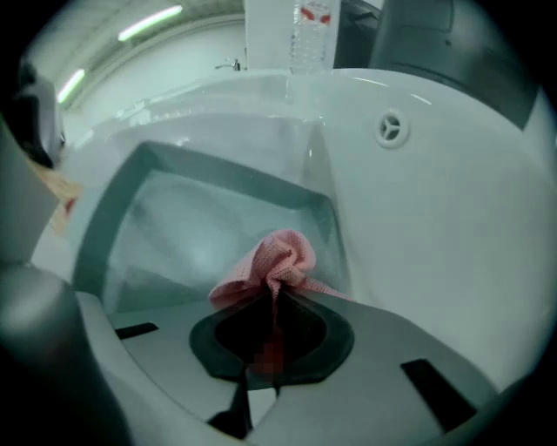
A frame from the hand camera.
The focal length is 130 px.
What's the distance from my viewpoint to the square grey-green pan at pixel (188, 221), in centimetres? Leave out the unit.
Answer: 10.4
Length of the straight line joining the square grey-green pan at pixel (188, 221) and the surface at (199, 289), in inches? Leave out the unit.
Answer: 2.3
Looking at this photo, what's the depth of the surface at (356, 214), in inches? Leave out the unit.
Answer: 4.0
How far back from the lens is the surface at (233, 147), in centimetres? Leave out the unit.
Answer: 13.9
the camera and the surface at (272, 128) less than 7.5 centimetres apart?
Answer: No.
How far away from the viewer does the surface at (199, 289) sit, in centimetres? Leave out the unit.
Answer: 8.8
